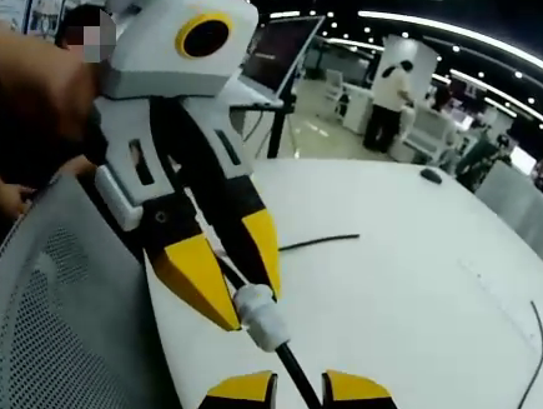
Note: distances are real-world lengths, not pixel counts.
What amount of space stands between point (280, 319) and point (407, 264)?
39.6 centimetres

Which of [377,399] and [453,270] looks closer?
[377,399]

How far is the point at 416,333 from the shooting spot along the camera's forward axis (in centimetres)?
29.7

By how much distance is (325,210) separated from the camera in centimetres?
51.9

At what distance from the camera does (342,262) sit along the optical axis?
0.400 m

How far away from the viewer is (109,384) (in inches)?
6.40

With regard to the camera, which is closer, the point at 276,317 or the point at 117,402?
the point at 276,317

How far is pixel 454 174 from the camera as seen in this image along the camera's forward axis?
7.516 feet

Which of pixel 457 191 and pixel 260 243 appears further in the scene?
pixel 457 191

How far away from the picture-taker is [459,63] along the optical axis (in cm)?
448.5

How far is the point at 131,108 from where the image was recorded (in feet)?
0.378

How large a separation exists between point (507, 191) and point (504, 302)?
727 millimetres

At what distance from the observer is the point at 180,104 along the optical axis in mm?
139

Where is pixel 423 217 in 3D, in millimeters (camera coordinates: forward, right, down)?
(597, 387, 21)

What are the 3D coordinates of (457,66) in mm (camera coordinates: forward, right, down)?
(4589, 4318, -3560)

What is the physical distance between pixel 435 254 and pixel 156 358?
0.528 meters

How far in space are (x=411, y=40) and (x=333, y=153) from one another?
4147 millimetres

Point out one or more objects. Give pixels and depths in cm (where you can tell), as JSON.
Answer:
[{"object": "gland", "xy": [260, 314], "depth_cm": 11.2}, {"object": "cable", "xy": [288, 365]}, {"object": "mesh chair", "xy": [51, 347]}]
